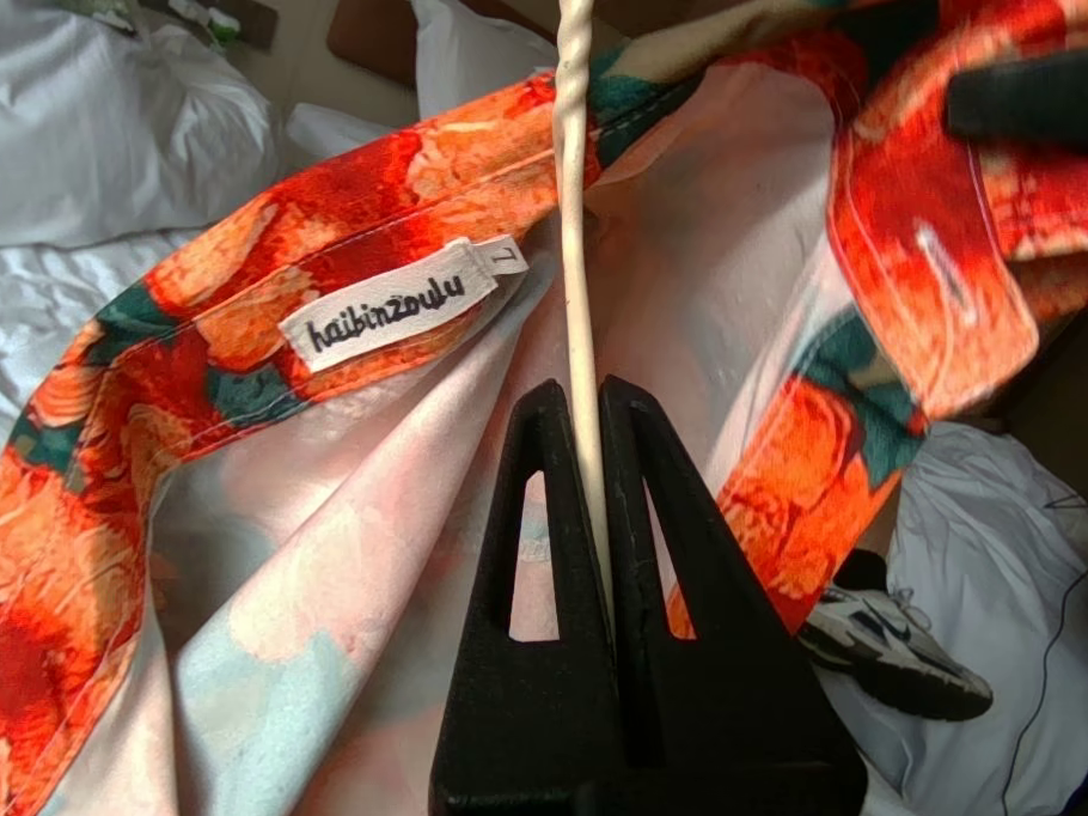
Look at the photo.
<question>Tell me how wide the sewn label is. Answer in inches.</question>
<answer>0.6</answer>
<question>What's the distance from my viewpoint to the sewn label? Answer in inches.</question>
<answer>6.6</answer>
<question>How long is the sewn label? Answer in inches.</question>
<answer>2.1</answer>
